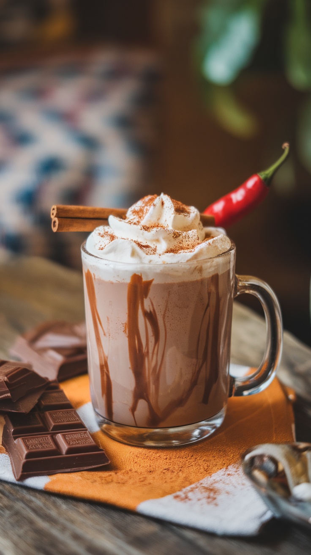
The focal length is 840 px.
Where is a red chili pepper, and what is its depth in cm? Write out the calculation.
Pixel: (244, 195)
Edges: (216, 222), (289, 151)
Size in pixels = √((289 - 216)² + (222 - 151)²) = 102 px
True size ≈ 6.1 cm
Depth = focal length × true size / size in pixels = 840 × 6.1 / 102 = 50.2 cm
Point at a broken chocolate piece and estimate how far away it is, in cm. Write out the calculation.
Pixel: (54, 350)
Edges: (13, 345), (86, 353)
Size in pixels = √((86 - 13)² + (353 - 345)²) = 73 px
True size ≈ 4.6 cm
Depth = focal length × true size / size in pixels = 840 × 4.6 / 73 = 52.9 cm
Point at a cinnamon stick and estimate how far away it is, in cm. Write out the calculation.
Pixel: (92, 217)
Edges: (51, 216), (213, 217)
Size in pixels = √((213 - 51)² + (217 - 216)²) = 162 px
True size ≈ 8.9 cm
Depth = focal length × true size / size in pixels = 840 × 8.9 / 162 = 46.1 cm
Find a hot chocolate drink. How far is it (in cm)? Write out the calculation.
Pixel: (158, 317)
Edges: (155, 196), (160, 427)
Size in pixels = √((160 - 155)² + (427 - 196)²) = 231 px
True size ≈ 11.8 cm
Depth = focal length × true size / size in pixels = 840 × 11.8 / 231 = 42.9 cm
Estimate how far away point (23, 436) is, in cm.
42.1
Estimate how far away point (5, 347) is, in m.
0.552
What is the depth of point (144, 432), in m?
0.436
